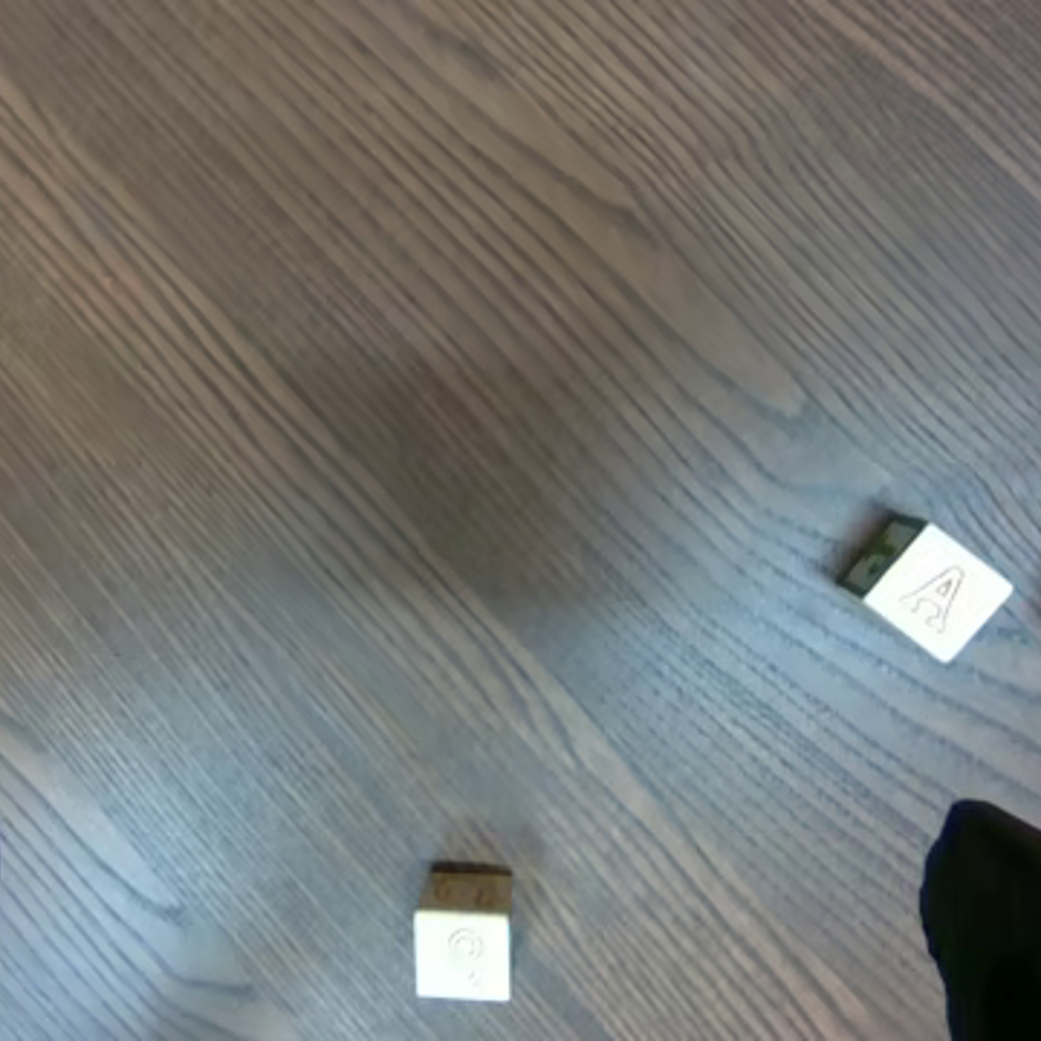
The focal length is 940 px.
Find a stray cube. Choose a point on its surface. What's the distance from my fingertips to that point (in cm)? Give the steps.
Where the fingertips would meet: pixel (413, 854), depth ≈ 9.5 cm
Stray cube: pixel (461, 920), depth ≈ 30.1 cm
Forward = object depth - fingertip depth = 30.1 - 9.5 = 20.6 cm
Right of the fingertips ≈ 1.3 cm
Down from the fingertips ≈ 9.4 cm
Straight-line distance = √(forward² + right² + down²) = √(20.6² + 1.3² + 9.4²) = 22.7 cm
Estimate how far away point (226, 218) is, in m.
0.321
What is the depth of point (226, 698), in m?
0.336
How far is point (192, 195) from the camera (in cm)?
32.2
